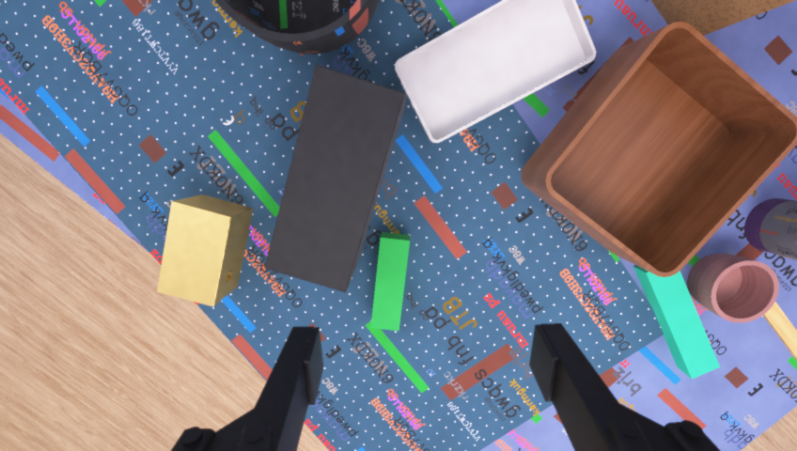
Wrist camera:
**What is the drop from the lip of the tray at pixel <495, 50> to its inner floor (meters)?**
0.013

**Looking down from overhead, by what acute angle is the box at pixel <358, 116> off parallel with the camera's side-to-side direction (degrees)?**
73

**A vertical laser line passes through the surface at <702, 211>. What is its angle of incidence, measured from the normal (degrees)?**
90

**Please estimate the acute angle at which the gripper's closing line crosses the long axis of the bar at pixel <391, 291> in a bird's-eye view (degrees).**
83

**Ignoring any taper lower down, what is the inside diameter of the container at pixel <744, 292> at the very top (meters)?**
0.044

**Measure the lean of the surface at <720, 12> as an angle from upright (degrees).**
0

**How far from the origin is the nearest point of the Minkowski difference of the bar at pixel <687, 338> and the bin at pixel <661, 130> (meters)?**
0.014

